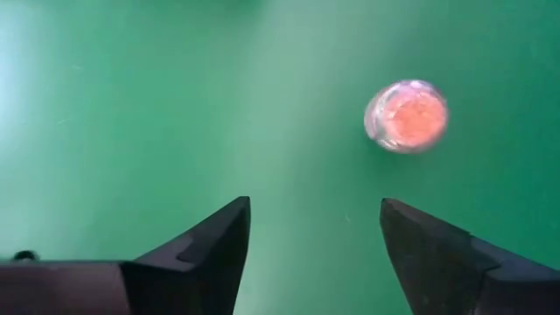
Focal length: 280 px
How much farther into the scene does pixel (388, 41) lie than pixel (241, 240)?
4.0 inches
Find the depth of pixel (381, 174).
8.2 inches
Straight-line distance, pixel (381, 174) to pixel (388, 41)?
3.7 inches
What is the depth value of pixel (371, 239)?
8.5 inches
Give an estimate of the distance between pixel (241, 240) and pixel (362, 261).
6.2 inches
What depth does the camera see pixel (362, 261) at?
8.7 inches
